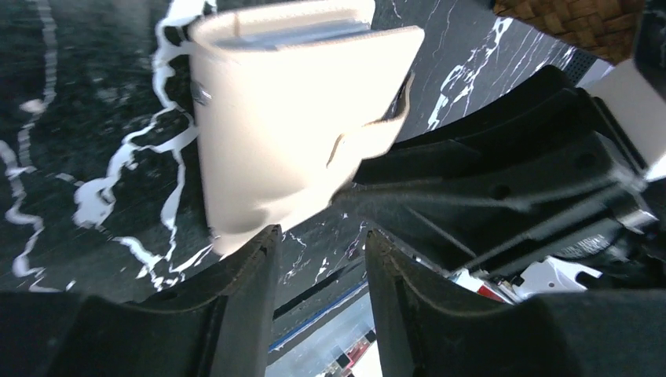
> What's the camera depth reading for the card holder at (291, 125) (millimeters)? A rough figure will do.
119 mm
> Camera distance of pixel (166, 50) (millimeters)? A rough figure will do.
94 mm
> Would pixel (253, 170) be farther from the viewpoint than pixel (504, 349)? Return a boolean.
true
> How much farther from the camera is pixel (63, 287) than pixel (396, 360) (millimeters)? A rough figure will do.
32 mm
